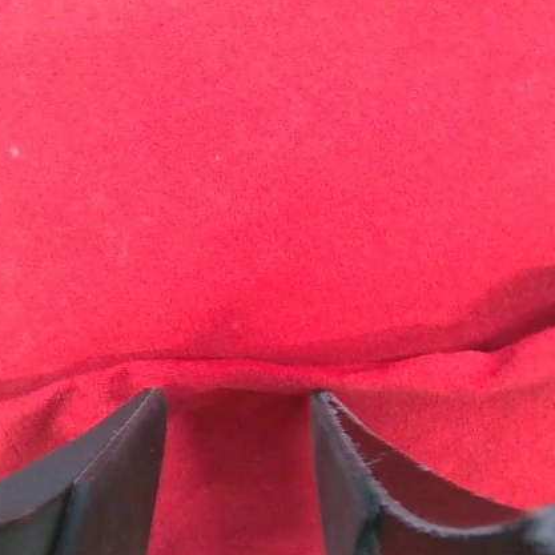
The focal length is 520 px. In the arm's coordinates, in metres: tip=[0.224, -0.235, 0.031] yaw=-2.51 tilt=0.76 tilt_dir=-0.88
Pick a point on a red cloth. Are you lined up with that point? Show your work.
Red cloth: at (240, 201)
Going straight down, the gripper lands at: (240, 391)
Offset right in the image ≈ -0.001 m
Offset up in the image ≈ 0.058 m
Image right, in the arm's axes = (cos(yaw), sin(yaw)) = (cos(-2.51), sin(-2.51)) = (-0.807, -0.590)
Image up, in the arm's axes = (-sin(yaw), cos(yaw)) = (0.590, -0.807)
Move = offset right × image right + offset up × image up = -0.001 × (-0.807, -0.590) + 0.058 × (0.590, -0.807) = (0.035, -0.046) m
New position = tip + move = (0.224, -0.235) + (0.035, -0.046) = (0.259, -0.281) m
Length of the move = √(0.035² + (-0.046)²) = 0.058 m
Lined up (within 0.02 m)? 0.058 ≥ 0.02, so no
